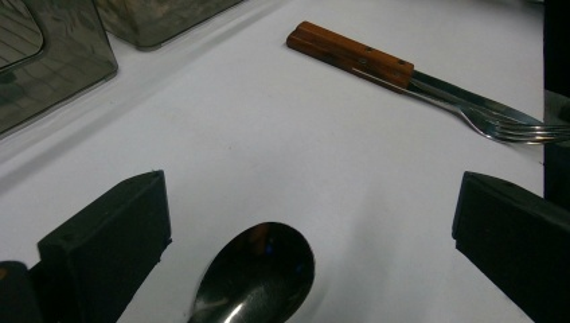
From the viewpoint of this photo, point (481, 140) is 19 cm away.
The camera is separated from point (342, 22) by 27 cm.
Of point (451, 111) and point (416, 240), nearest the camera position is point (416, 240).
The direct distance between point (481, 140) and point (342, 22) works out to 16 cm.
The camera sees point (230, 248) at a depth of 12 cm.
The picture puts point (390, 167) at a depth of 17 cm.
Point (42, 146) lies at roughly 15 cm from the camera.
The estimated distance from point (42, 146) to point (390, 167) is 19 cm.
